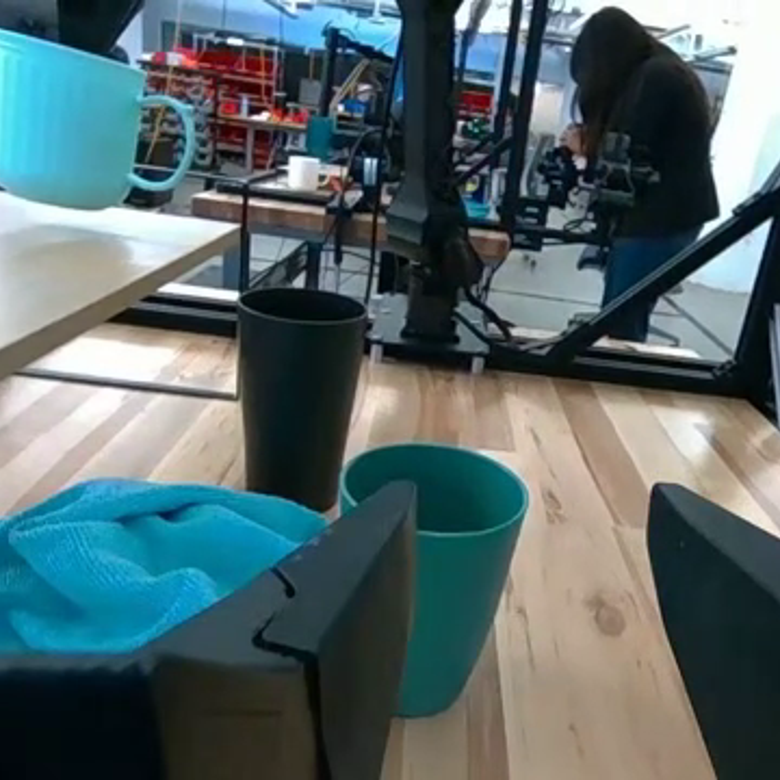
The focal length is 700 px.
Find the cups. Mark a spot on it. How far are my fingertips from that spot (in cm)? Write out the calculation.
Where the fingertips would meet: at (546, 519), depth ≈ 11.0 cm
Cups: at (436, 566), depth ≈ 26.7 cm
Ahead = object depth − fingertip depth = 26.7 − 11.0 = 15.7 cm
Right of the fingertips ≈ -2.7 cm
Down from the fingertips ≈ 4.6 cm
Straight-line distance = √(ahead² + right² + down²) = √(15.7² + (-2.7)² + 4.6²) = 16.6 cm
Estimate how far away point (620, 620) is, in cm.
38.8
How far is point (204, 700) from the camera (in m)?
0.04
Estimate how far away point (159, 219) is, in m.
0.51
